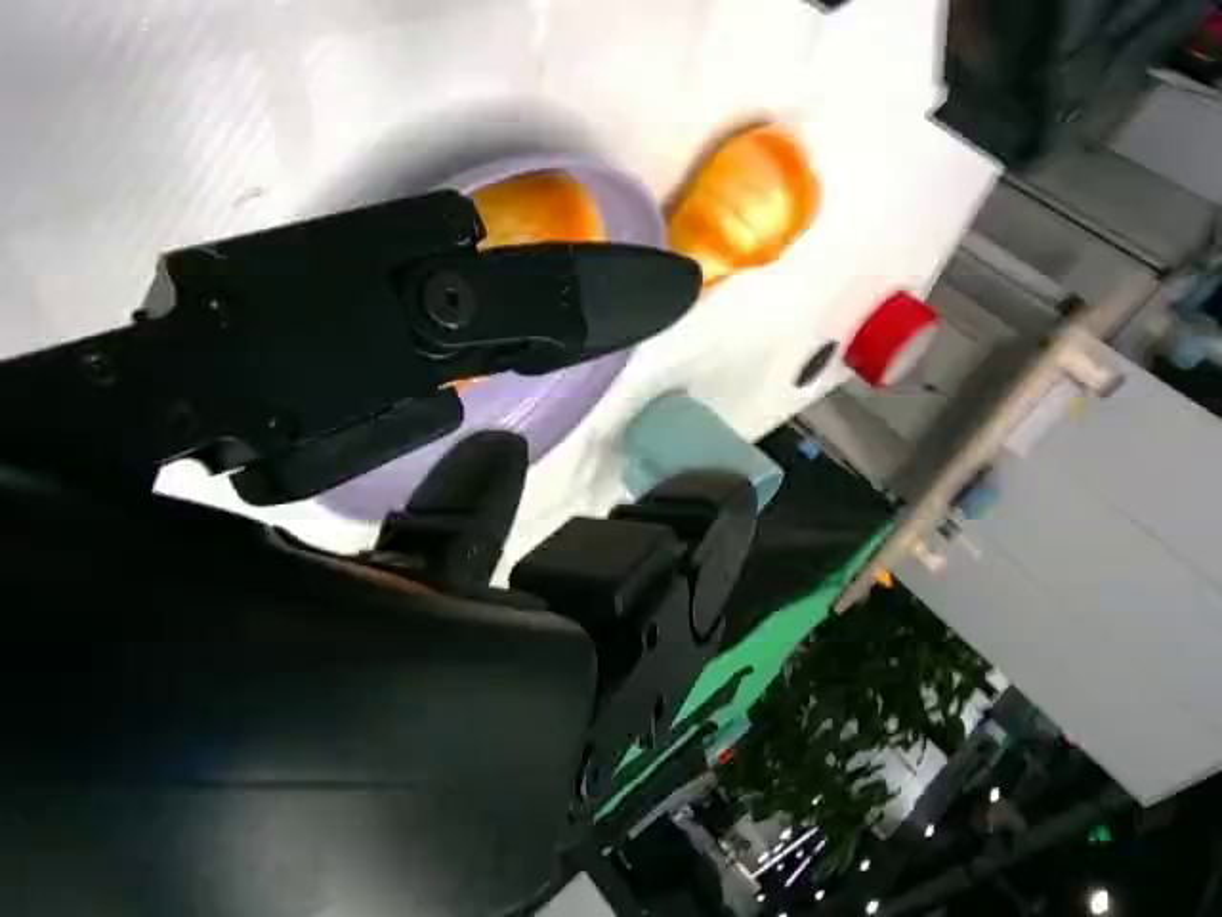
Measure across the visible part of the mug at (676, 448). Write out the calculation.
Actual size: about 10.6 cm
Opposite edges: (620, 442), (770, 458)
Size in the image = sqrt((770 - 620)^2 + (458 - 442)^2) = 151 px
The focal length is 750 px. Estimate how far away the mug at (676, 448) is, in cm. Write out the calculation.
Distance from the camera = focal length * actual size / size in the image = 750 * 10.6 / 151 = 52.6 cm
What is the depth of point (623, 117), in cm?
31.5
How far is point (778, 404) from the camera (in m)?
0.72
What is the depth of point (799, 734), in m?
3.69
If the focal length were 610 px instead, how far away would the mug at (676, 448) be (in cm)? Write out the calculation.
Distance from the camera = focal length * actual size / size in the image = 610 * 10.6 / 151 = 42.8 cm
